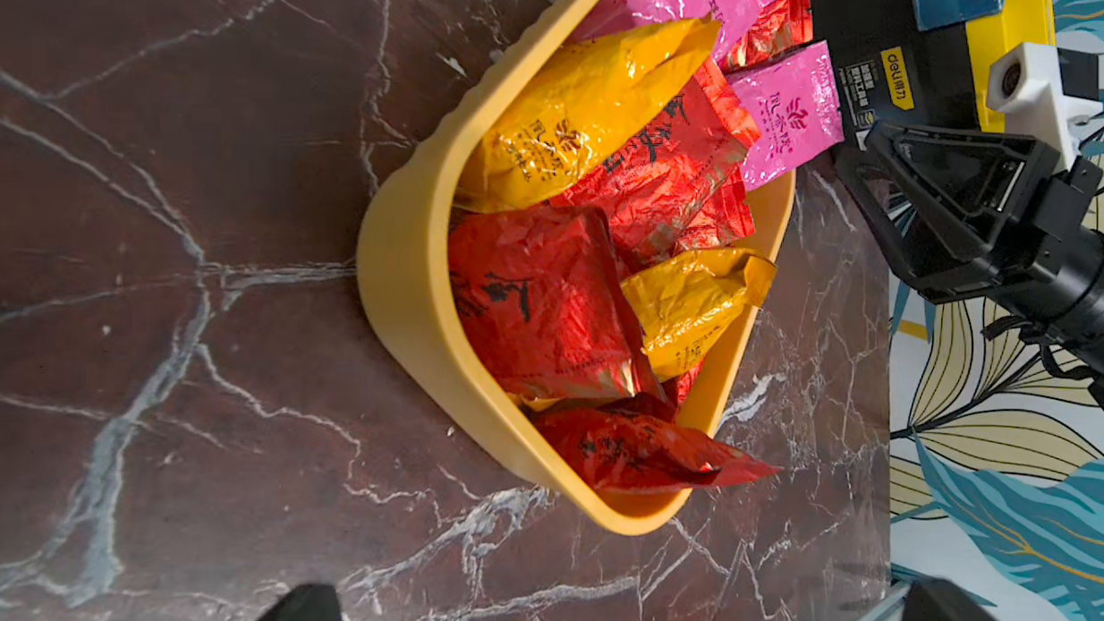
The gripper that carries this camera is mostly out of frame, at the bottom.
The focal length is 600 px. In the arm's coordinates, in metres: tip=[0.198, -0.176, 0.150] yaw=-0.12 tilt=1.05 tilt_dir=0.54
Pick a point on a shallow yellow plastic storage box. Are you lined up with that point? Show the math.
Shallow yellow plastic storage box: at (403, 232)
Spot straight below the gripper: (238, 477)
Error right in the image ≈ 0.020 m
Error up in the image ≈ 0.066 m
Image right, in the arm's axes = (cos(yaw), sin(yaw)) = (cos(-0.12), sin(-0.12)) = (0.993, -0.120)
Image up, in the arm's axes = (-sin(yaw), cos(yaw)) = (0.120, 0.993)
Move = error right × image right + error up × image up = 0.020 × (0.993, -0.120) + 0.066 × (0.120, 0.993) = (0.028, 0.063) m
New position = tip + move = (0.198, -0.176) + (0.028, 0.063) = (0.226, -0.113) m
Length of the move = √(0.028² + 0.063²) = 0.069 m
Lined up (within 0.02 m)? 0.069 ≥ 0.02, so no
